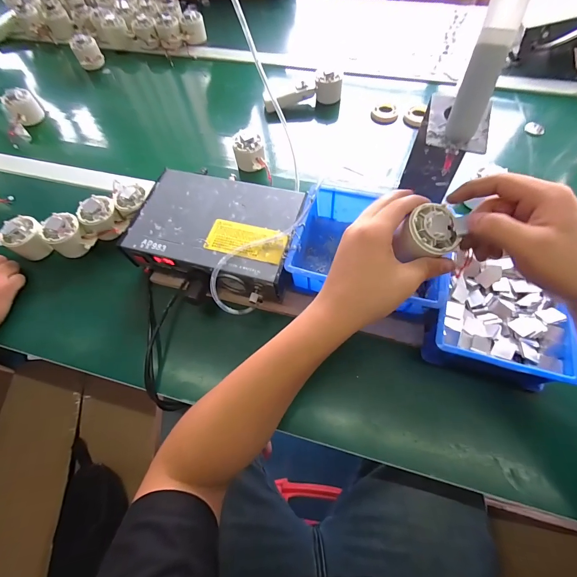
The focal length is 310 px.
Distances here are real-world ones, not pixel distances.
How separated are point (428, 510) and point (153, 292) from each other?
51.1 centimetres

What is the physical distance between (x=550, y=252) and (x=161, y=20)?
2.849 feet

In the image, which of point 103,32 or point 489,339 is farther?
point 103,32

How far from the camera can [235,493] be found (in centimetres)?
45.9

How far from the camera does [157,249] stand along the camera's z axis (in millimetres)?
415

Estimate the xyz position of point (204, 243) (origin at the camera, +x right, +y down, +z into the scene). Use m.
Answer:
(-0.112, -0.060, 0.414)

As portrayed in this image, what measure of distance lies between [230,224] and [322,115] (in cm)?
40.6

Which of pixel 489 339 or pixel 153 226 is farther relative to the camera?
pixel 153 226

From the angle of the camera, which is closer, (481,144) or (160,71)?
(481,144)

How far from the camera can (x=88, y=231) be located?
1.558ft

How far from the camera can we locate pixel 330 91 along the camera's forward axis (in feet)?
2.069

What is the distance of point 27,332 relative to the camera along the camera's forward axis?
47.0 cm

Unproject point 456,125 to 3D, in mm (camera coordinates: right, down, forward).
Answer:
(143, -138, 266)

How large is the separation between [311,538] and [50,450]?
781mm

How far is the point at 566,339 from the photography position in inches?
13.72

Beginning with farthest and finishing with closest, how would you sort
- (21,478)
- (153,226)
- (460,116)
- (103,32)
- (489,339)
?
(21,478) > (103,32) > (153,226) > (489,339) > (460,116)

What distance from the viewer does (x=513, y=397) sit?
16.67 inches

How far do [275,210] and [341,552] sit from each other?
18.95 inches

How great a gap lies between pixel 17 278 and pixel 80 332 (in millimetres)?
128

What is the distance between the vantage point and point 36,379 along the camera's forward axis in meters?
0.816

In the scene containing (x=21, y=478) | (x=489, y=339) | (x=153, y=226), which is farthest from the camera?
(x=21, y=478)

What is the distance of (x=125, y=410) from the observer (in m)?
0.783

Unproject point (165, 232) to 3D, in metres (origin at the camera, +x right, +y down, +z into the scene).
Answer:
(-0.168, -0.076, 0.428)
